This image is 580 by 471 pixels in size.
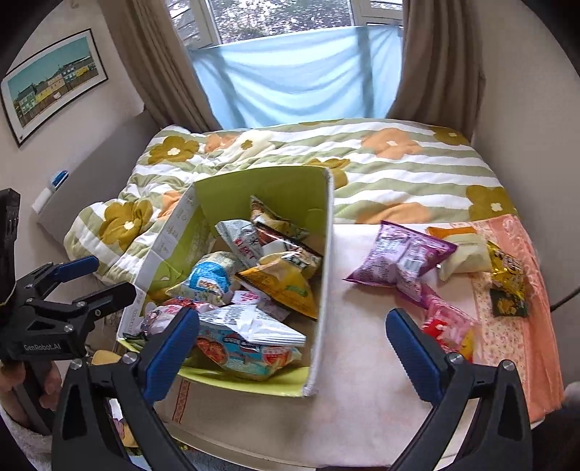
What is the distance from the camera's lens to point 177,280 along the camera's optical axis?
333mm

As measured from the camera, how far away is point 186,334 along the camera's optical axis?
0.09m

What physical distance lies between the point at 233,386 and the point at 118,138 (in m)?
1.50

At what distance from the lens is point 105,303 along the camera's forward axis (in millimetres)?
105

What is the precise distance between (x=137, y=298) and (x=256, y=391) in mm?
219

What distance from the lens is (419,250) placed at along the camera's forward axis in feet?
0.88

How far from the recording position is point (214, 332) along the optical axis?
18.4cm

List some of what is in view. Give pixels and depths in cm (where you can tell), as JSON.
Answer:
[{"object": "green-lined cardboard box", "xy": [323, 279], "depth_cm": 21.0}, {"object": "pink bag", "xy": [448, 326], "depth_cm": 20.0}, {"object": "orange patterned cloth", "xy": [515, 344]}, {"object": "blue-and-red snack bag", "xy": [250, 344], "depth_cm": 18.1}, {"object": "dark gold bag", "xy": [508, 283]}, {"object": "curtained window", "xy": [297, 73]}]

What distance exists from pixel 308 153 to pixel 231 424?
98.8cm

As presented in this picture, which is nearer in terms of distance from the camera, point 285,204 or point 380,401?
point 380,401

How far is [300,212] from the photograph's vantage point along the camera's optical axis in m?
0.38

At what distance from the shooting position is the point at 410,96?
35.85 inches

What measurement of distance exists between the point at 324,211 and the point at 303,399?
288 millimetres

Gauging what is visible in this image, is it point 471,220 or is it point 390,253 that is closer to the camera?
point 390,253

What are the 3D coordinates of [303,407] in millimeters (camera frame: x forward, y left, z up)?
(238, -17, -211)

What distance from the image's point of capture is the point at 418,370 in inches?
2.85

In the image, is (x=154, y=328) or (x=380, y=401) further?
(x=380, y=401)

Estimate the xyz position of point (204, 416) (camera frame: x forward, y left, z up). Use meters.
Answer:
(0.242, 0.127, -0.251)
